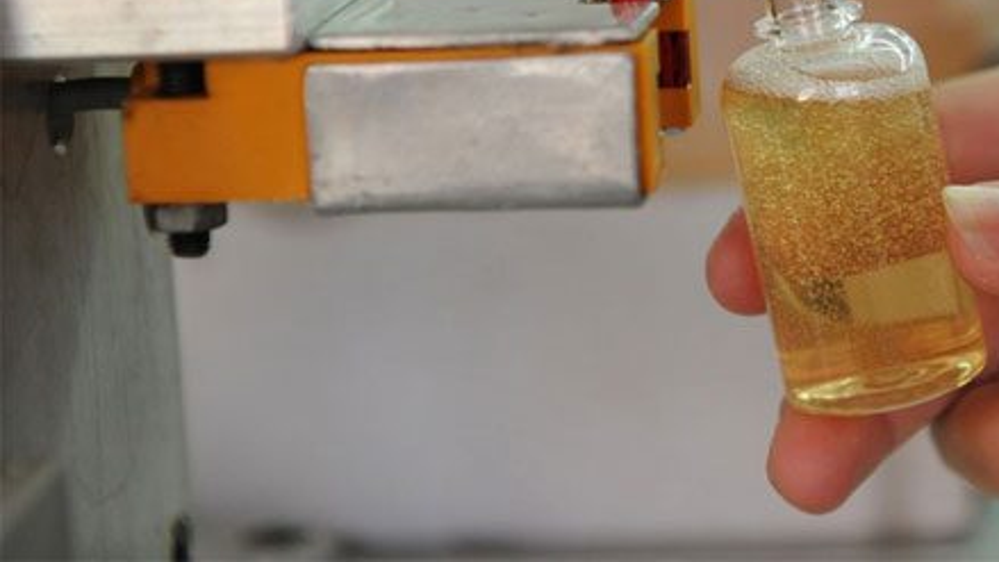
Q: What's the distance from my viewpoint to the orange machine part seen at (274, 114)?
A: 46.4 centimetres
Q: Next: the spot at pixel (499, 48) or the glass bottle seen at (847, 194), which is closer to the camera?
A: the spot at pixel (499, 48)
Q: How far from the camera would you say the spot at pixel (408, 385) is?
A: 77.8 centimetres
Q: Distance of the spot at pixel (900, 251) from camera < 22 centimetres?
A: nope
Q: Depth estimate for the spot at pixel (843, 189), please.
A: 54.1 centimetres
